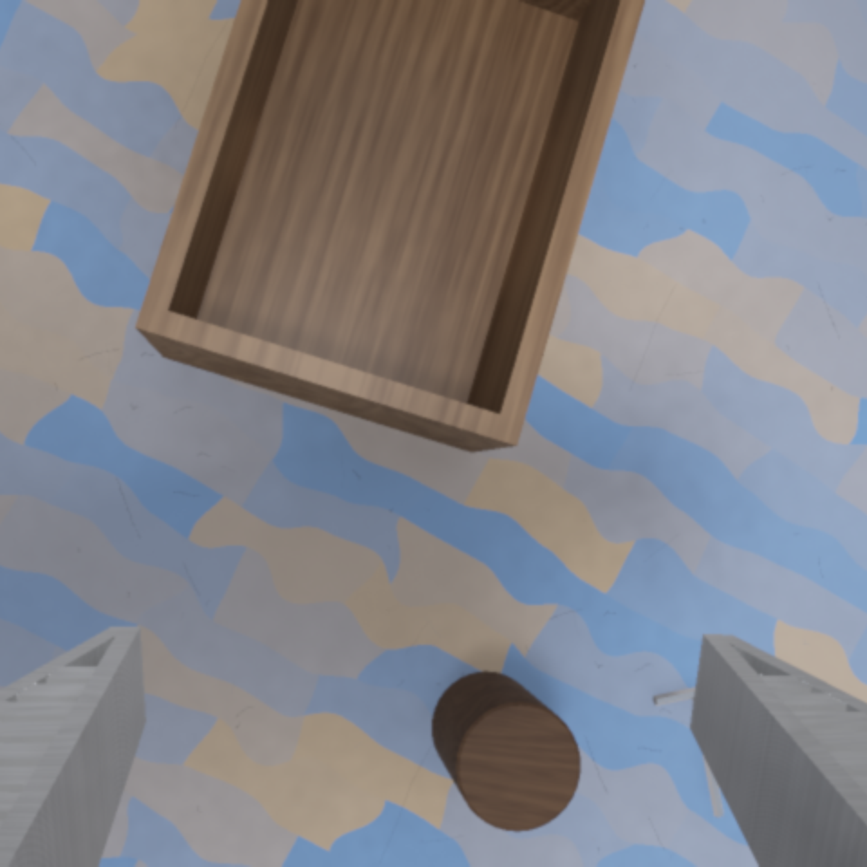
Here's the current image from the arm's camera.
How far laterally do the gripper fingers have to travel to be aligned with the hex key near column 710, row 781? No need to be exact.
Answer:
11 centimetres right, approximately.
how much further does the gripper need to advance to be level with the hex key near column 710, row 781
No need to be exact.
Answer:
14 centimetres in the pointing direction.
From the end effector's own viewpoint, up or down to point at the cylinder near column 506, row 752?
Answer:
That's a move down.
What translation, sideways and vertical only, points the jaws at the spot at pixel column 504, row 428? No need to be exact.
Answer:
The move is 3 centimetres right and 0 centimetres up.
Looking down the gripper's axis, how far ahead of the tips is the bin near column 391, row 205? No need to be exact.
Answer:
20 centimetres from the fingertips.
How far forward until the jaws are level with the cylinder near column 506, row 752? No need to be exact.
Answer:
Around 10 centimetres to go.
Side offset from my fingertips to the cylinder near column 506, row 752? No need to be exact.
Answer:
About 3 centimetres right.
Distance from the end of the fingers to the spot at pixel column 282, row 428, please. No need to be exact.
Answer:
My estimate: 18 centimetres.
